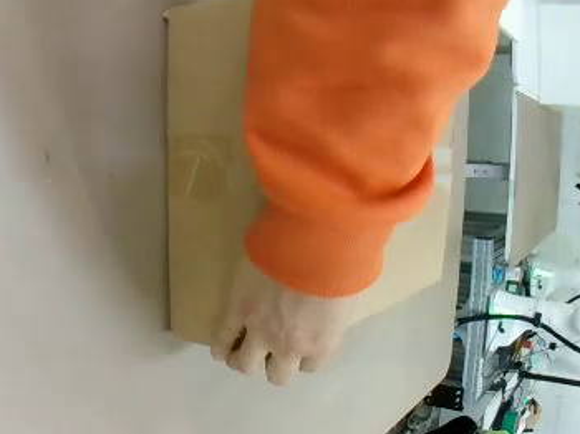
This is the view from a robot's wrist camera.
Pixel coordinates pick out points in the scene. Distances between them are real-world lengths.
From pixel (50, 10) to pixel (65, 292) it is 0.181 m.
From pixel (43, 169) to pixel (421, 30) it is 0.234 m.
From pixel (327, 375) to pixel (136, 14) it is 0.459 m.
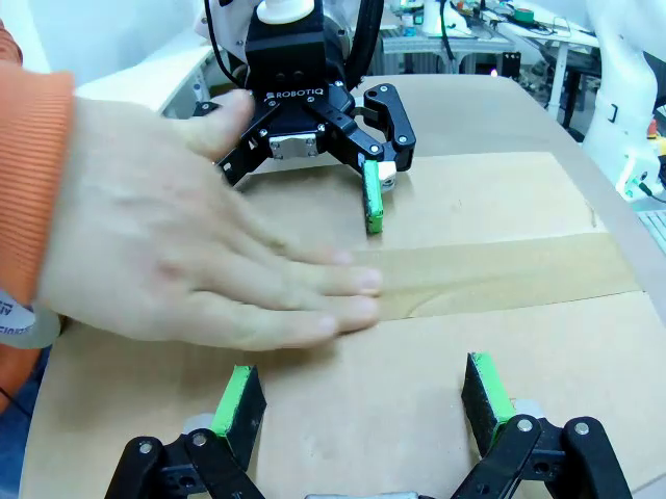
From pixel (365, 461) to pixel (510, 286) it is 0.108 m.
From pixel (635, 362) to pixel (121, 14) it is 2.258 m.
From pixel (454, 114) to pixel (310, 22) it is 0.387 m.
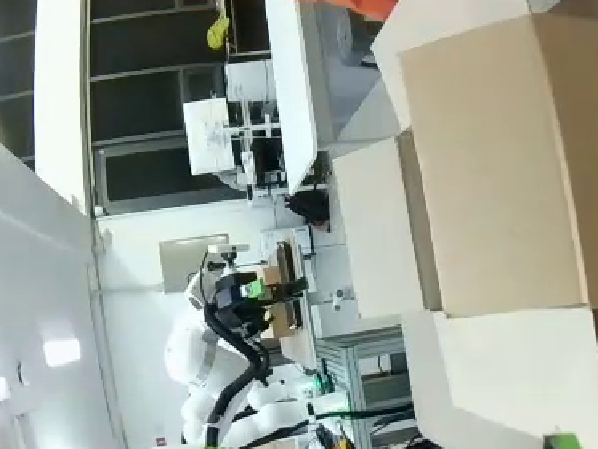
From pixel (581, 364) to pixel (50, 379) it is 3.803 m.
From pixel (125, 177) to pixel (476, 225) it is 5.852 m.
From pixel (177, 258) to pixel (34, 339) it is 2.404 m.
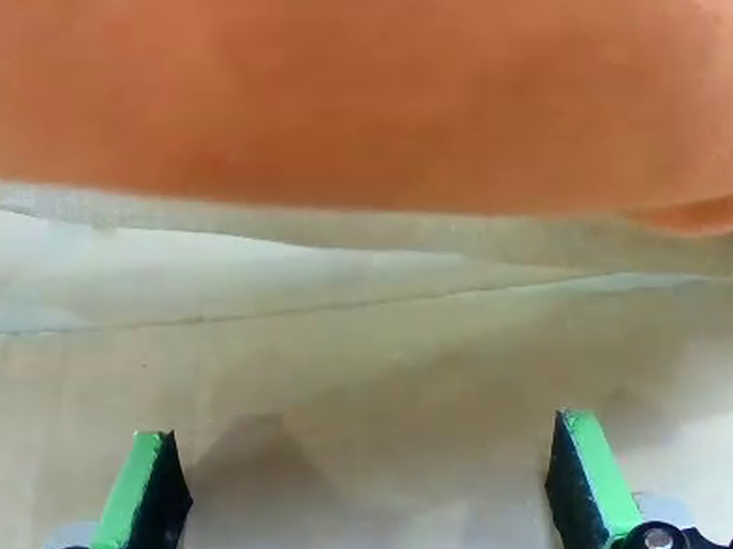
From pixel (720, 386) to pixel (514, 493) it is 0.068 m.
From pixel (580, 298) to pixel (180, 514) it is 0.125 m.
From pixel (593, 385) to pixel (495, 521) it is 0.047 m.
